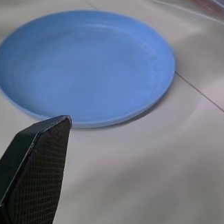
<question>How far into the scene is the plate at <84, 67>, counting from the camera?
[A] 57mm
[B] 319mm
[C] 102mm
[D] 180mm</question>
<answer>[B]</answer>
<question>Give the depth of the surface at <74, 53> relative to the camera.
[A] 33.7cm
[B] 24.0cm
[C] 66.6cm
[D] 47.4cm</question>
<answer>[A]</answer>
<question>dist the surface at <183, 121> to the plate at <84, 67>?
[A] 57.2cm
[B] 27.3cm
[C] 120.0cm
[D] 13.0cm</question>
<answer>[D]</answer>
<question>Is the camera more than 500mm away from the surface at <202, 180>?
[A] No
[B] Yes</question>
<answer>[A]</answer>
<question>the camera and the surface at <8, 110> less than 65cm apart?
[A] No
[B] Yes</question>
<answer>[B]</answer>
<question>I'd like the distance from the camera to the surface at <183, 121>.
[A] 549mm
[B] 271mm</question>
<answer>[B]</answer>
